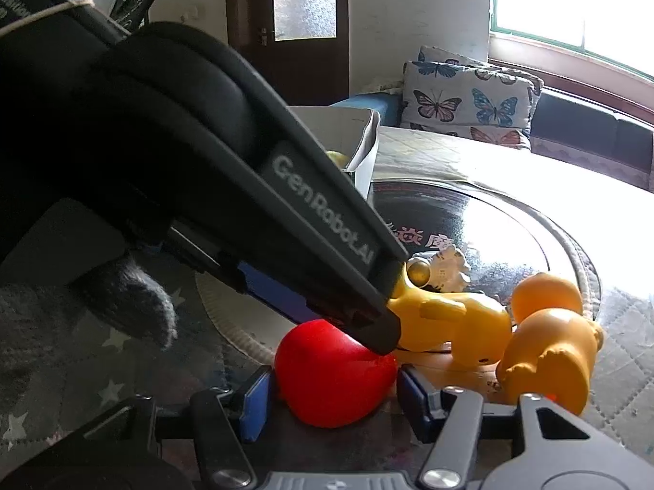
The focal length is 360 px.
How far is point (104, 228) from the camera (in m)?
0.08
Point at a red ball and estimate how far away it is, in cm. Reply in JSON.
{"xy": [332, 381], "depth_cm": 12.9}
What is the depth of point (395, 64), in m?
1.64
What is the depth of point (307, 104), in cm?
214.1
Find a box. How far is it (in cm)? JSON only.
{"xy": [345, 130], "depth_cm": 35.1}
